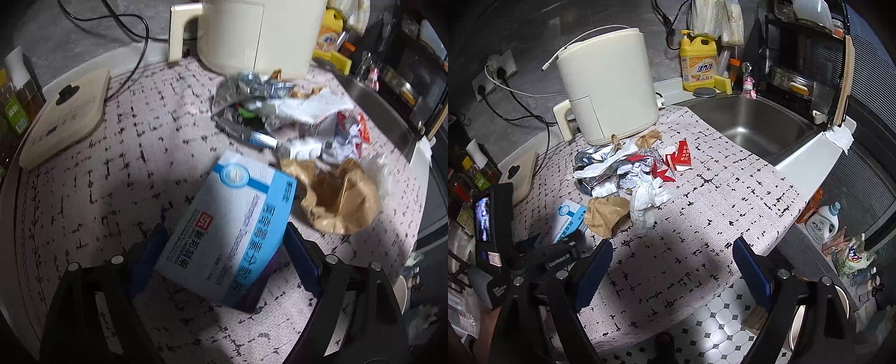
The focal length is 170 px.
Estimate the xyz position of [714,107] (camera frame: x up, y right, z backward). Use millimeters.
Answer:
(293, 147, -533)

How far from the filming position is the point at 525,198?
0.32 metres

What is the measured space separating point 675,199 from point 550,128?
50.3 centimetres

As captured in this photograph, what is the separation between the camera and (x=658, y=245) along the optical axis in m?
0.22

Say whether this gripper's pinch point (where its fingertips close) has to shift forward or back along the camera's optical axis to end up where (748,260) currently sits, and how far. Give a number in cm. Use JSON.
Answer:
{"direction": "back", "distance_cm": 4.0}

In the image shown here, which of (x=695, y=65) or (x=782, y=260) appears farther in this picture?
(x=782, y=260)

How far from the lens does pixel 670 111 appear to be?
0.43 m

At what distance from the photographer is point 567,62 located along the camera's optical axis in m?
0.21

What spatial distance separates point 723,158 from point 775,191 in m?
0.11

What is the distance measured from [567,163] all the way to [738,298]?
1134 mm

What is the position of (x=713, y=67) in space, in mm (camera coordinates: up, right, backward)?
(470, 155, -511)

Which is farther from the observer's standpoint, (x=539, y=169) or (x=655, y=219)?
(x=539, y=169)

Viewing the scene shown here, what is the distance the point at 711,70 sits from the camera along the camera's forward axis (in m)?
0.52

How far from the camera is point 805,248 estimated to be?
0.73 m

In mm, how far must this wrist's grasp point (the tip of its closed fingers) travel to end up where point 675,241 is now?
96

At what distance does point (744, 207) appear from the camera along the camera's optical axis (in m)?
0.24

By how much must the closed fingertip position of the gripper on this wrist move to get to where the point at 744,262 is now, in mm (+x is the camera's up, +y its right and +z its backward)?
(-7, 44, 35)

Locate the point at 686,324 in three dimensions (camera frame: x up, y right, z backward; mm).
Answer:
(-811, 87, -820)

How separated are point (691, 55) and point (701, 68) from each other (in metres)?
0.06

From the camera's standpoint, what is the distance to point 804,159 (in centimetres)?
28.5

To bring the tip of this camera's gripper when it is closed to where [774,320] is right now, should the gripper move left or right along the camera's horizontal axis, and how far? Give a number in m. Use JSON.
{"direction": "right", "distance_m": 0.040}

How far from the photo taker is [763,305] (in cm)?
6.3

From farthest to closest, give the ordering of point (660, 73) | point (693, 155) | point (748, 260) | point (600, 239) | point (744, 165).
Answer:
1. point (660, 73)
2. point (693, 155)
3. point (744, 165)
4. point (600, 239)
5. point (748, 260)

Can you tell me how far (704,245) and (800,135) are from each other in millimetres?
441

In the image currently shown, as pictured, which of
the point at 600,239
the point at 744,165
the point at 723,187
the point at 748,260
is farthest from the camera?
the point at 744,165

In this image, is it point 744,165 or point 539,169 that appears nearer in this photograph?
point 744,165

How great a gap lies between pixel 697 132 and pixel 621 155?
0.641ft
